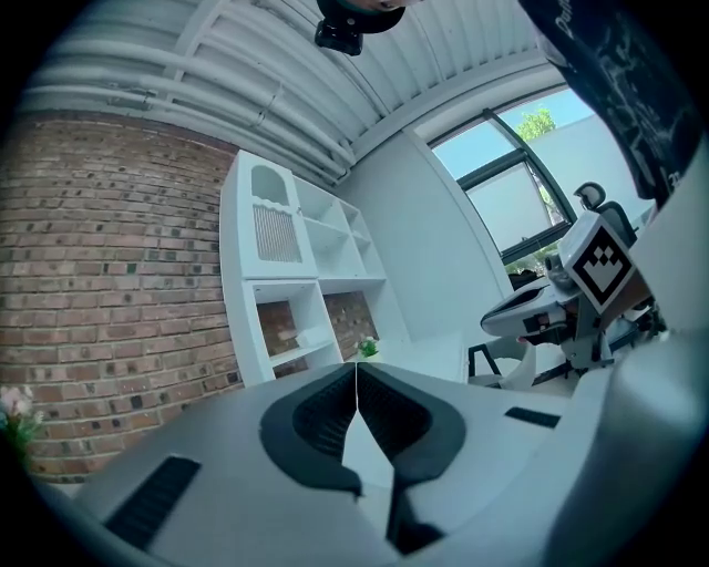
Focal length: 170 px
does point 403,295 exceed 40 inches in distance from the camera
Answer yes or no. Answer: yes
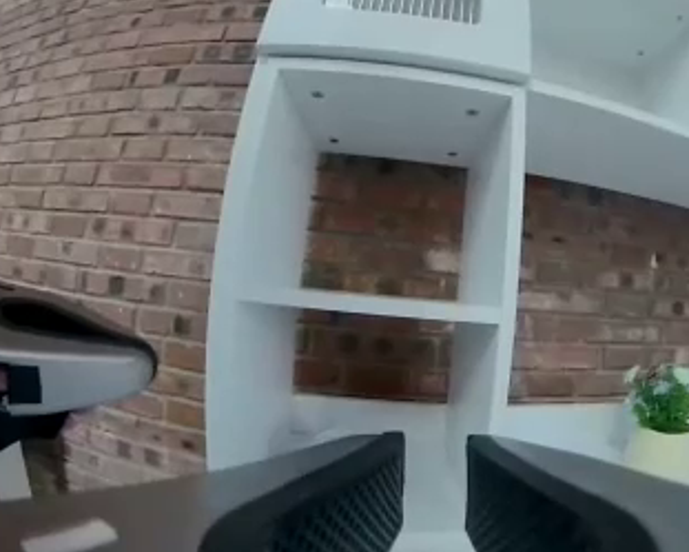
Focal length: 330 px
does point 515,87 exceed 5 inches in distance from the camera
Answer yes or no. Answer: yes
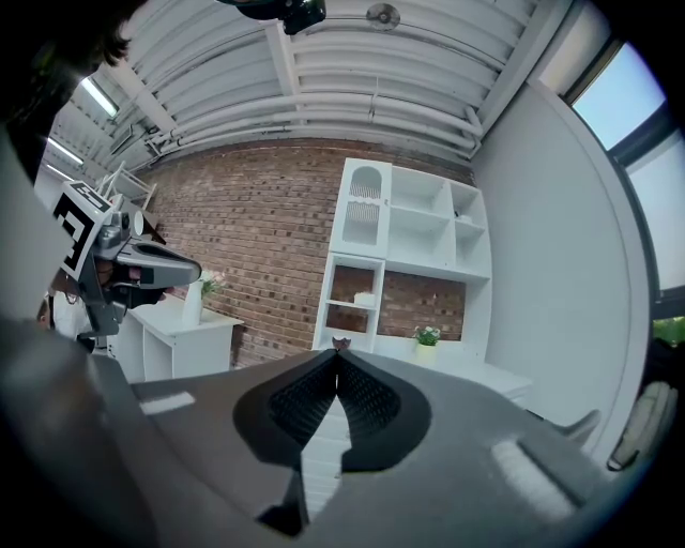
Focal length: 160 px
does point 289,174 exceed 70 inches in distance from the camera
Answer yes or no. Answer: no
